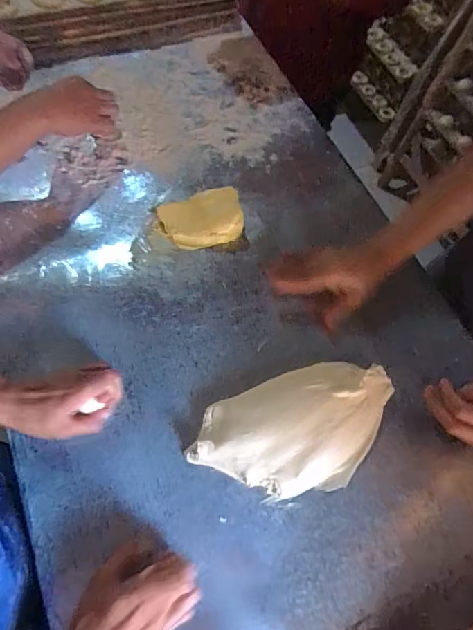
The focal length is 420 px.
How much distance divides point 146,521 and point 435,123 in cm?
175.9

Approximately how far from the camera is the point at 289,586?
0.47m

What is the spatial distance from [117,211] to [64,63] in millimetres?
412

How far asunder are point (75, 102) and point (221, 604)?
72.6 centimetres

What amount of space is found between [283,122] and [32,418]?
2.106 ft

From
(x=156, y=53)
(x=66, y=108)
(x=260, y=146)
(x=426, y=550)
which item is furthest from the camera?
(x=156, y=53)

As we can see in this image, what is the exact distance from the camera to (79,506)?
18.56 inches

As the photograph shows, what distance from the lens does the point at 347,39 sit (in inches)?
40.53

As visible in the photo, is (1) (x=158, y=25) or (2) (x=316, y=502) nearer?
(2) (x=316, y=502)

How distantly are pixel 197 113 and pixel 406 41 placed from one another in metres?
1.47

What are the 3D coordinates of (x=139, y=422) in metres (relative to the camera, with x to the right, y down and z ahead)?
(-0.120, 0.132, 0.517)

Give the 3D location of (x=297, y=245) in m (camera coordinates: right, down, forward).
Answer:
(0.092, -0.107, 0.646)

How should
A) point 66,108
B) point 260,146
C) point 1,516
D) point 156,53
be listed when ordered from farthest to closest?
point 156,53, point 260,146, point 66,108, point 1,516

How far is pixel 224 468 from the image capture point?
0.49 metres

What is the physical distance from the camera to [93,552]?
1.492 feet

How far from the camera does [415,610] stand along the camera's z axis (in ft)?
1.54

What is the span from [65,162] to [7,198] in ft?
0.37

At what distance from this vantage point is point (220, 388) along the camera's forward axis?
1.800ft

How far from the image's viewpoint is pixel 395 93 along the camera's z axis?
5.897 feet

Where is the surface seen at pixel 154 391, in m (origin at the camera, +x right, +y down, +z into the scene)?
(-0.106, 0.097, 0.534)

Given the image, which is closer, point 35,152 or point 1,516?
point 1,516

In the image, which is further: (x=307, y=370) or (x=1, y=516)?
(x=307, y=370)

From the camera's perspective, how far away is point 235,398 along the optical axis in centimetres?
52.2
